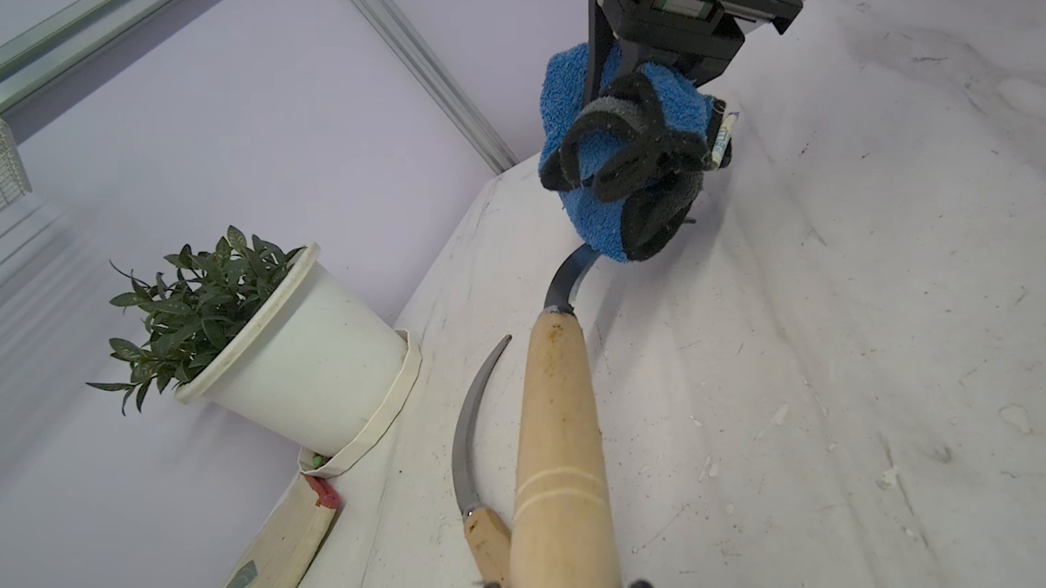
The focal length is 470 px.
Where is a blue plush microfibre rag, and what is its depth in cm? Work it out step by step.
Position in the image: (627, 159)
Edge pixels: (576, 229), (653, 63)
Size in the image = sqrt((653 - 576)^2 + (229 - 63)^2) = 183 px
Actual size: about 8.6 cm
Depth = focal length * actual size / size in the image = 470 * 8.6 / 183 = 22.1 cm
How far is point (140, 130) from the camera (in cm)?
47.6
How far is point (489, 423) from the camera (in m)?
0.340
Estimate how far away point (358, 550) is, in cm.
35.0
